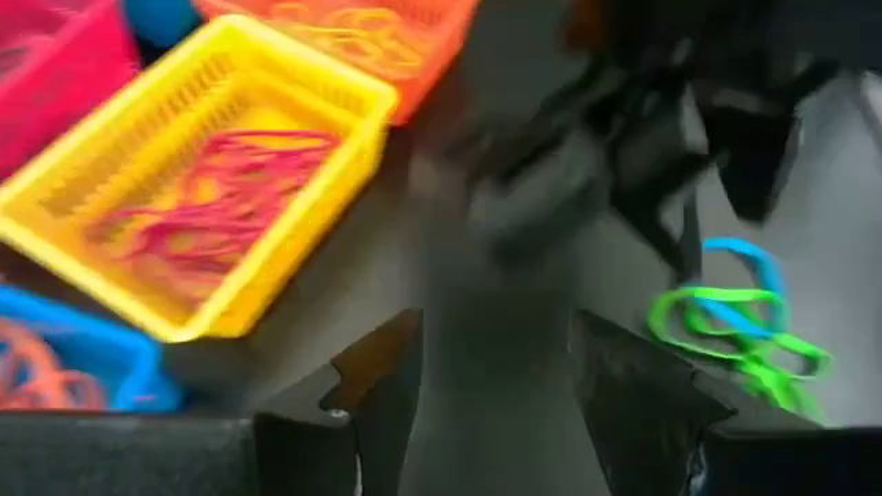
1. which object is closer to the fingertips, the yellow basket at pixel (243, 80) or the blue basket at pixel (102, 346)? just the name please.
the blue basket
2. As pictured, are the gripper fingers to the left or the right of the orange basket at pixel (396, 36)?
right
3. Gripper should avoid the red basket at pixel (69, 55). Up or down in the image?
down
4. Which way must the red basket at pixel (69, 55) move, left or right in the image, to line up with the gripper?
right
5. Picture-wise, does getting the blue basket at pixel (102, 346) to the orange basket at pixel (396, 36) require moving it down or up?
up
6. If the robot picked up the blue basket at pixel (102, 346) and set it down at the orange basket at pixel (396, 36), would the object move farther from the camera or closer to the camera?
farther
